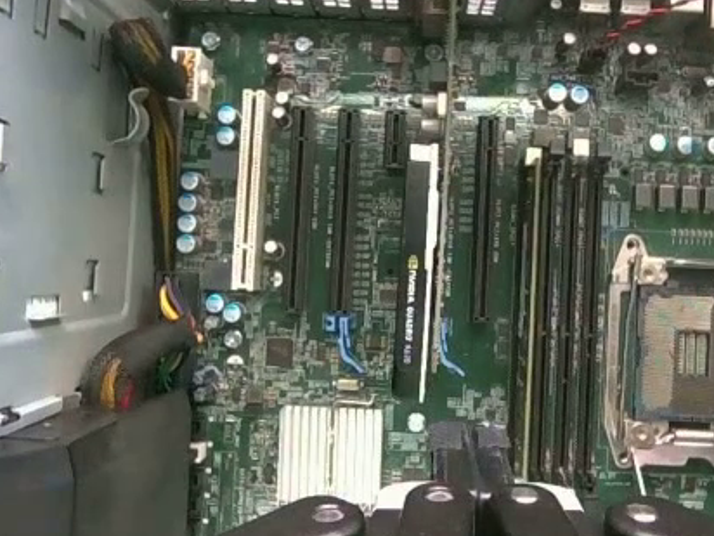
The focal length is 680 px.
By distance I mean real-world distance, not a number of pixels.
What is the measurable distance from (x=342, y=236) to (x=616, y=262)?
12.1 centimetres

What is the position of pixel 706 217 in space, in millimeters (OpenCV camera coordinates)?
(155, -22, 287)

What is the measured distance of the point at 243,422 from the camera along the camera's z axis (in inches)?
12.01

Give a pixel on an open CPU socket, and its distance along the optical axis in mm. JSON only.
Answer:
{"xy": [694, 359], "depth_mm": 288}

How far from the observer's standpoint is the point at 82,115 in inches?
9.38

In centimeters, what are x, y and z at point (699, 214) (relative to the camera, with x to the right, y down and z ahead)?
(15.2, -2.4, 28.8)

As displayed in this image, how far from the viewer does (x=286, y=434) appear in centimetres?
29.9

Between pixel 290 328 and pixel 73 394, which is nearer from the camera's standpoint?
pixel 73 394

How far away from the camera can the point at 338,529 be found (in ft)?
0.326

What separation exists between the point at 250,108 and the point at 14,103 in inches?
4.21

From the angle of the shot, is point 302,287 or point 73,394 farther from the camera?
point 302,287

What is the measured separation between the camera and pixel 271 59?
0.969 ft

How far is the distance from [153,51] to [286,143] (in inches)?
3.01

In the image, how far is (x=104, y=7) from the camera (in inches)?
9.72

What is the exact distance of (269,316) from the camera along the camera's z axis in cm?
30.5

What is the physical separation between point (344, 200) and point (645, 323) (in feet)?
0.468

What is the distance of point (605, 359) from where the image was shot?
29.1cm

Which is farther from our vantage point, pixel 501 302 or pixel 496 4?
pixel 501 302

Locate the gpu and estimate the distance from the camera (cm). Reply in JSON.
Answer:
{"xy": [421, 268], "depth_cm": 22.7}
